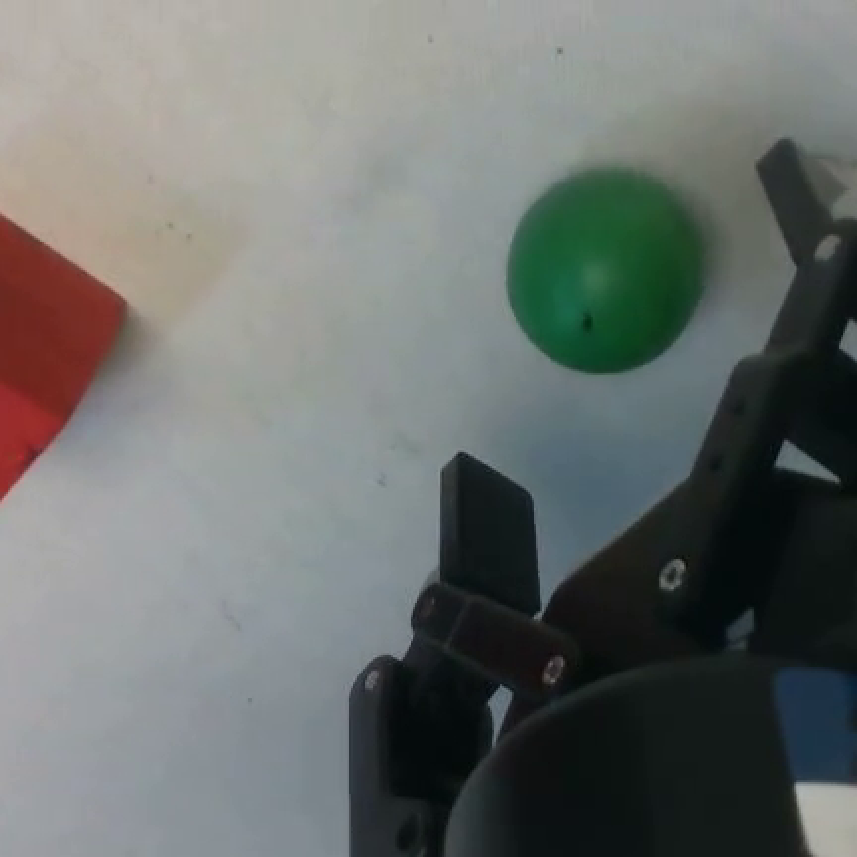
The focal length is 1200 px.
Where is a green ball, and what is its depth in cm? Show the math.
Position in the image: (606, 268)
Edges: (606, 169), (606, 371)
Apparent size = 371 - 169 = 202 px
Real size: about 4.3 cm
Distance from the camera = focal length * real size / apparent size = 1200 * 4.3 / 202 = 25.5 cm
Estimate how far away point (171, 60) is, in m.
0.263
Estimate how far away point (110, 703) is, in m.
0.430
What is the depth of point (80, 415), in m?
0.335
